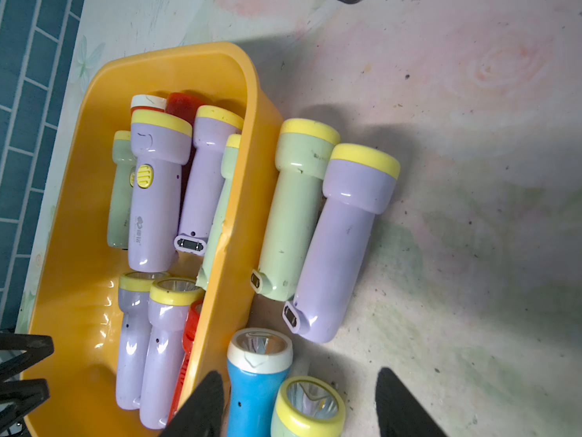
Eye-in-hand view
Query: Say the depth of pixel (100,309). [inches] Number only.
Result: 12.8
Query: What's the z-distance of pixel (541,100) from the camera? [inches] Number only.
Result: 6.2
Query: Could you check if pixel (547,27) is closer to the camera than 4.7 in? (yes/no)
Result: no
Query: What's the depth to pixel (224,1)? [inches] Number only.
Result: 12.4
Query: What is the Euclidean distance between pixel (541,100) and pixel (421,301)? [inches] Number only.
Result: 5.2
